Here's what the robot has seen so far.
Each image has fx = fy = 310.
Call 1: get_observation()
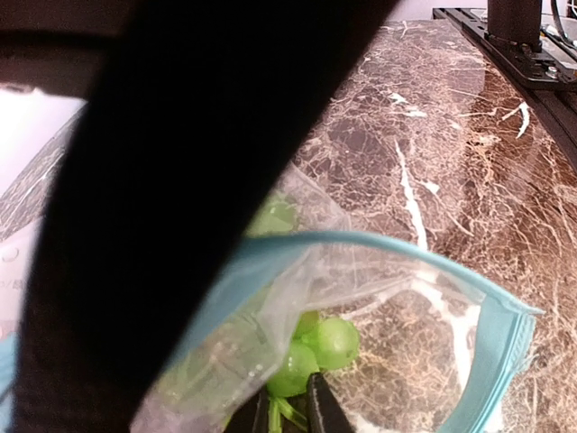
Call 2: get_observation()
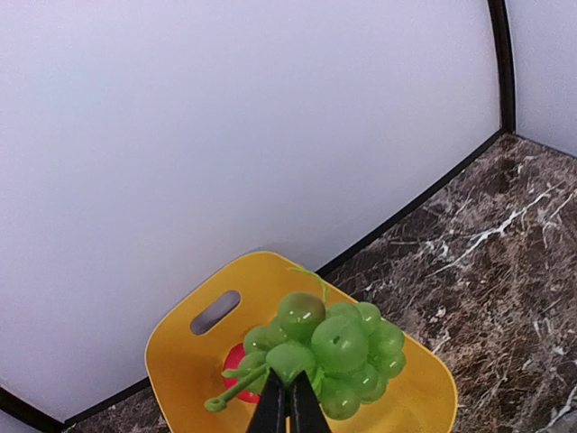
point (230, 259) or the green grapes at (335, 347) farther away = point (230, 259)
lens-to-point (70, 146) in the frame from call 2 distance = 0.273 metres
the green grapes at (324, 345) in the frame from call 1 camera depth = 0.094 metres
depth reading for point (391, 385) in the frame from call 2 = 0.293 metres
